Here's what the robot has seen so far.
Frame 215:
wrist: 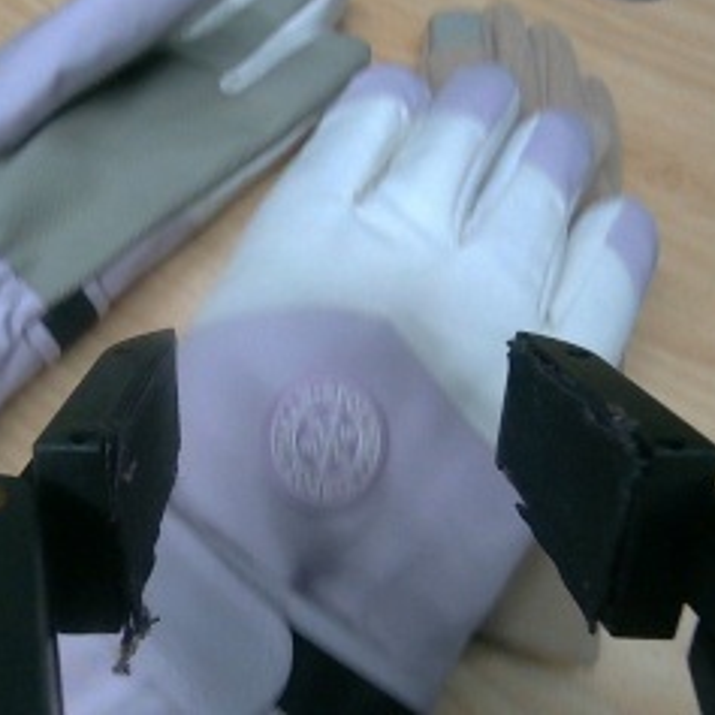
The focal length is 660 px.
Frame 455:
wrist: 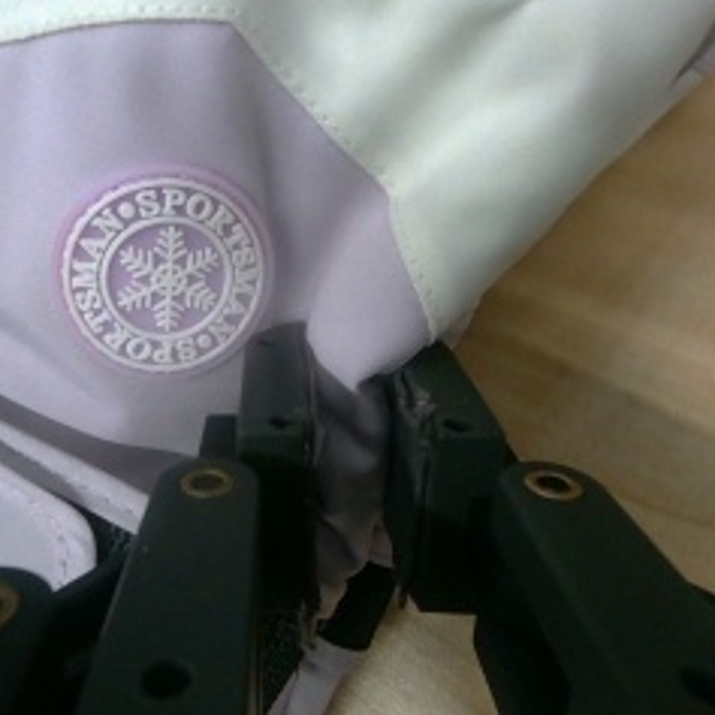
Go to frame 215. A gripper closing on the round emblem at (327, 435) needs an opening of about 2.6 cm.
